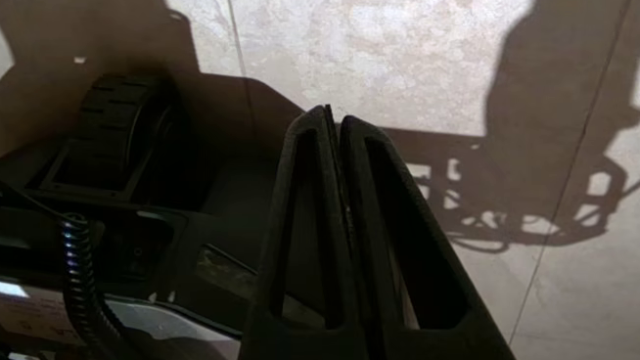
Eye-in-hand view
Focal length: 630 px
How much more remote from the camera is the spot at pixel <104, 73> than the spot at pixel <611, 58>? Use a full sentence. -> The spot at pixel <104, 73> sits deeper in the scene than the spot at pixel <611, 58>, by 12 centimeters.
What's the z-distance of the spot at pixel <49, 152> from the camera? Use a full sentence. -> The spot at pixel <49, 152> is at a depth of 62 centimeters.
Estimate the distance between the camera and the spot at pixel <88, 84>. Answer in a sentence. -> The distance between the camera and the spot at pixel <88, 84> comes out to 63 centimeters.
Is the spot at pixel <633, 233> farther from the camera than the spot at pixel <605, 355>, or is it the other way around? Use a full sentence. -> Between the spot at pixel <605, 355> and the spot at pixel <633, 233>, the one that lies farther from the camera is the spot at pixel <605, 355>.
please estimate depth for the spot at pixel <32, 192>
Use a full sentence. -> From the lens, the spot at pixel <32, 192> is about 50 centimeters away.
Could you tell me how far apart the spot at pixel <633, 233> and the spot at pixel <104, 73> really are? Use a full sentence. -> The vector from the spot at pixel <633, 233> to the spot at pixel <104, 73> has a length of 55 centimeters.
